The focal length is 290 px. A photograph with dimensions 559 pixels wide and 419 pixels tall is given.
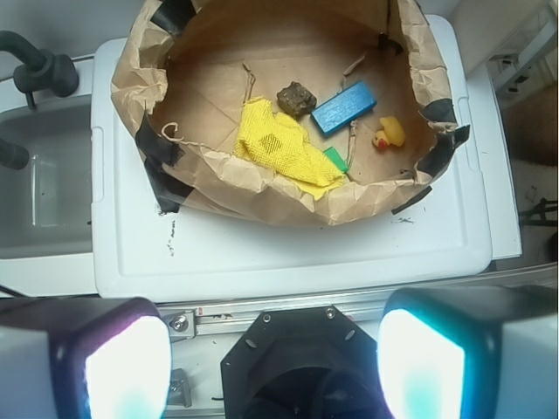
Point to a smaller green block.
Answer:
[334,161]

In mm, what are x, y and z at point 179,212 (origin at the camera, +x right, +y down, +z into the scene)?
(-90, -1, 301)

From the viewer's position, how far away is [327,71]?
294 millimetres

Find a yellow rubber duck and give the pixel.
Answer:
(389,133)

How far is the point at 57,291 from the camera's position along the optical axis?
1.025ft

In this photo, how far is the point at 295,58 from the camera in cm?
29.5

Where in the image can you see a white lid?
(288, 254)

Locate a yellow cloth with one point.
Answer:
(281,146)

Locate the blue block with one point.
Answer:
(344, 108)

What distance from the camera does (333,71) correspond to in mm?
294

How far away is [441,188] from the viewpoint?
0.30m

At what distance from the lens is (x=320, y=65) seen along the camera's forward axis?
294 mm

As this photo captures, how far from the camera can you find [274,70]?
29.4 centimetres

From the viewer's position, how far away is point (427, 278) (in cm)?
29.5

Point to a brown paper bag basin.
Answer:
(263,178)
